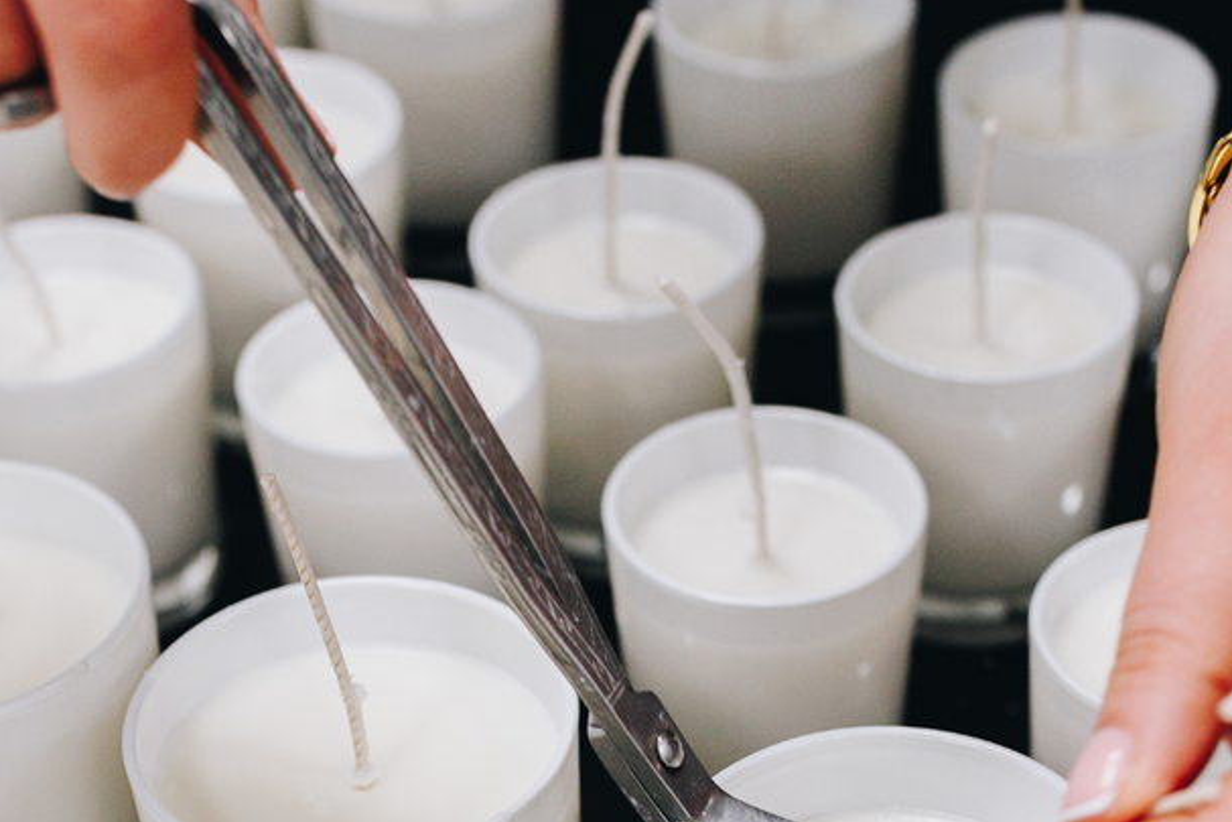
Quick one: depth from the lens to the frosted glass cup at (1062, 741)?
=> ~22.3 inches.
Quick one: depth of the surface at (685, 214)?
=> ~28.4 inches.
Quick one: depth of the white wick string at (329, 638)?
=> ~20.0 inches.
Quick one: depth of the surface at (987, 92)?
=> ~30.0 inches.
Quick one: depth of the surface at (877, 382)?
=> ~25.0 inches.
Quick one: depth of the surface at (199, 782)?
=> ~21.2 inches.
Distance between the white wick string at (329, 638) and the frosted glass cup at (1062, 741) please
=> ~5.8 inches.
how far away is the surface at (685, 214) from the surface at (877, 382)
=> ~4.3 inches.
